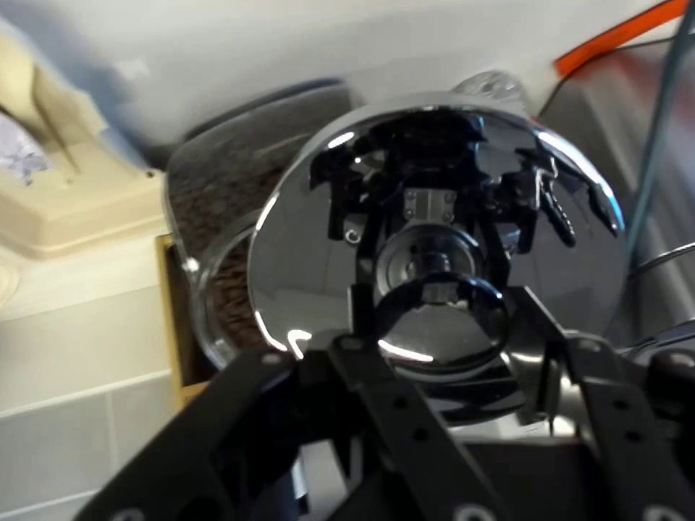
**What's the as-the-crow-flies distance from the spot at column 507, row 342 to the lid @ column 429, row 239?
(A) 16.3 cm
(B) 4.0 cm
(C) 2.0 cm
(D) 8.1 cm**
B

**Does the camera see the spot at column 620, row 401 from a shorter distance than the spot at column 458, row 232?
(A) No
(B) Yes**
B

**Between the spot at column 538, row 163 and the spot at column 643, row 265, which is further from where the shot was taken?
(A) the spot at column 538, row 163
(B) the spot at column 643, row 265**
B

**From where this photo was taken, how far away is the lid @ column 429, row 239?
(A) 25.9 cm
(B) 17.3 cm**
B

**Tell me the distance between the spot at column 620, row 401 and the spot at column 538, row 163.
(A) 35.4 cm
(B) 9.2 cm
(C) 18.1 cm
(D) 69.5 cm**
B

